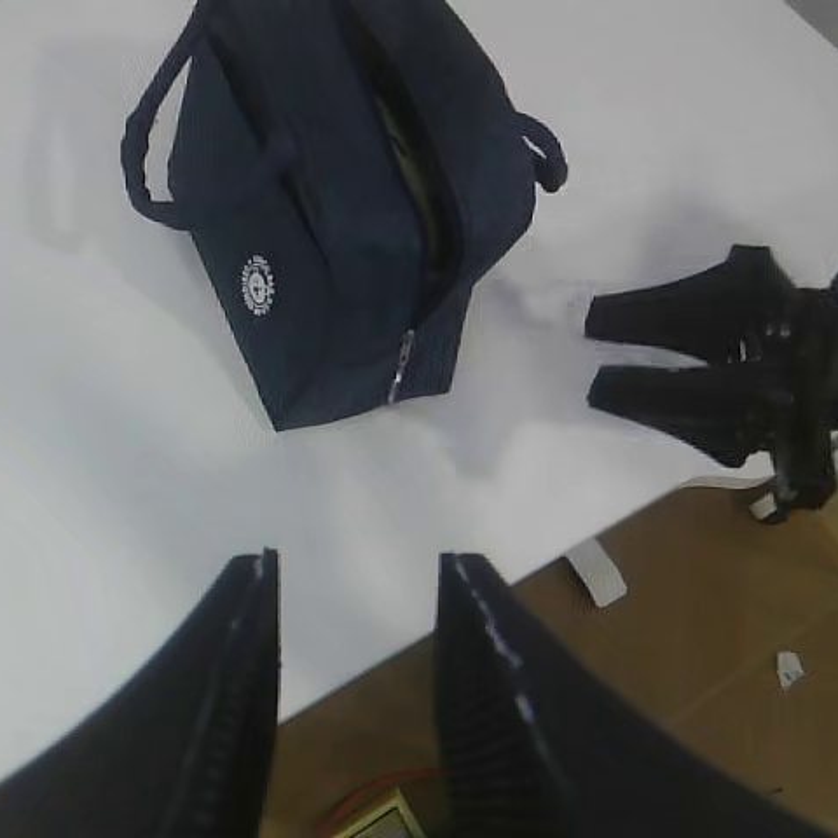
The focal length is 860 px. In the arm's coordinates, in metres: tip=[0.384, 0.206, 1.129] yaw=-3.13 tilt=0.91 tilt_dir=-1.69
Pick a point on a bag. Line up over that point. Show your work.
Bag: pixel (357, 164)
Going straight down, the gripper lands at: (221, 828)
Gap right in the picture ≈ 0.027 m
Gap up in the picture ≈ 0.255 m
Picture right, in the arm's axes = (cos(yaw), sin(yaw)) = (cos(-3.13), sin(-3.13)) = (-1.000, -0.012)
Picture up, in the arm's axes = (-sin(yaw), cos(yaw)) = (0.012, -1.000)
Move = gap right × picture right + gap up × picture up = 0.027 × (-1.000, -0.012) + 0.255 × (0.012, -1.000) = (-0.024, -0.255) m
Target = tip + move = (0.384, 0.206) + (-0.024, -0.255) = (0.360, -0.049) m
Length of the move = √((-0.024)² + (-0.255)²) = 0.256 m
Lined up to begin with (within 0.02 m)? 0.256 ≥ 0.02, so no
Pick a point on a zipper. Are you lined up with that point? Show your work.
Zipper: pixel (407, 339)
Going straight down, the gripper lands at: (221, 828)
Gap right in the picture ≈ 0.071 m
Gap up in the picture ≈ 0.222 m
Picture right, in the arm's axes = (cos(yaw), sin(yaw)) = (cos(-3.13), sin(-3.13)) = (-1.000, -0.012)
Picture up, in the arm's axes = (-sin(yaw), cos(yaw)) = (0.012, -1.000)
Move = gap right × picture right + gap up × picture up = 0.071 × (-1.000, -0.012) + 0.222 × (0.012, -1.000) = (-0.068, -0.223) m
Target = tip + move = (0.384, 0.206) + (-0.068, -0.223) = (0.316, -0.017) m
Length of the move = √((-0.068)² + (-0.223)²) = 0.233 m
Lined up (within 0.02 m)? 0.233 ≥ 0.02, so no
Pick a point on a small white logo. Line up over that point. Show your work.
Small white logo: pixel (257, 271)
Going straight down, the gripper lands at: (221, 828)
Gap right in the picture ≈ -0.010 m (measured parallel to the ground, though from here the point appears right of the landing spot)
Gap up in the picture ≈ 0.271 m
Picture right, in the arm's axes = (cos(yaw), sin(yaw)) = (cos(-3.13), sin(-3.13)) = (-1.000, -0.012)
Picture up, in the arm's axes = (-sin(yaw), cos(yaw)) = (0.012, -1.000)
Move = gap right × picture right + gap up × picture up = -0.010 × (-1.000, -0.012) + 0.271 × (0.012, -1.000) = (0.013, -0.271) m
Target = tip + move = (0.384, 0.206) + (0.013, -0.271) = (0.397, -0.065) m
Length of the move = √(0.013² + (-0.271)²) = 0.271 m
Lined up to begin with (within 0.02 m)? 0.271 ≥ 0.02, so no
